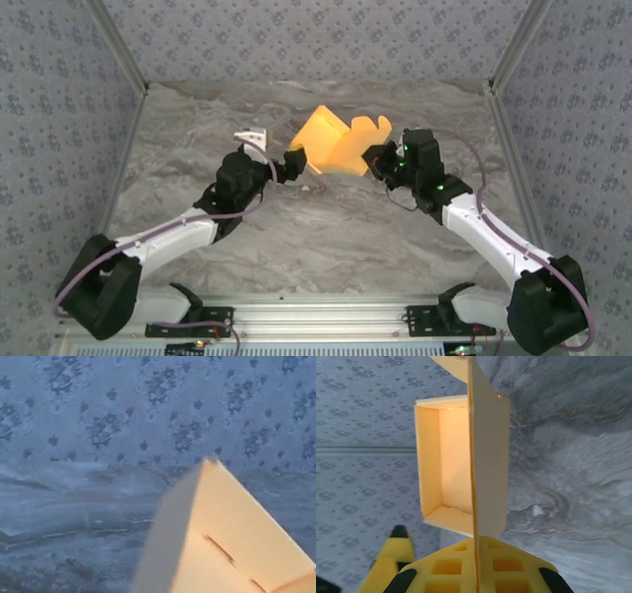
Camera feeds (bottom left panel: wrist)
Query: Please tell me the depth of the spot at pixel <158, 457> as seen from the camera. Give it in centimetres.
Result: 60.4 cm
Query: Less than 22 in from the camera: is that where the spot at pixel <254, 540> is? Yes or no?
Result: yes
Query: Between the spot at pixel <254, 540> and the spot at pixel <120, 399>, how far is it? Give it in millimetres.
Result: 316 mm
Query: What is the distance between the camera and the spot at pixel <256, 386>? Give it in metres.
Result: 0.597 m
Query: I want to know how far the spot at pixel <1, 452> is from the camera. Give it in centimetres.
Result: 52.0 cm
